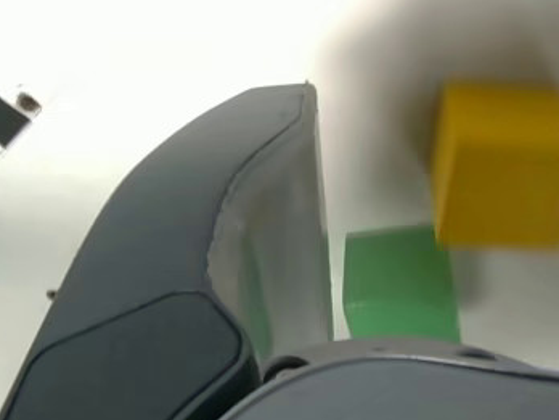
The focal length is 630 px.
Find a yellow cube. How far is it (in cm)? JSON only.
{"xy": [513, 144], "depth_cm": 18.2}
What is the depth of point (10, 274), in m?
0.29
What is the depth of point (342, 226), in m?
0.25
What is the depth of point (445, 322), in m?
0.22
